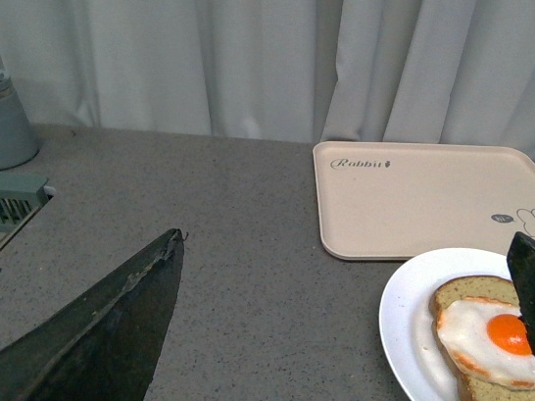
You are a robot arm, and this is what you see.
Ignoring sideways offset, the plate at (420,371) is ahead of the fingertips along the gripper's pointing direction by 5 in.
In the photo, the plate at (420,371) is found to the right of the gripper.
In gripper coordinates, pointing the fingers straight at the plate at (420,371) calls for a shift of 4 in right and 10 in down.
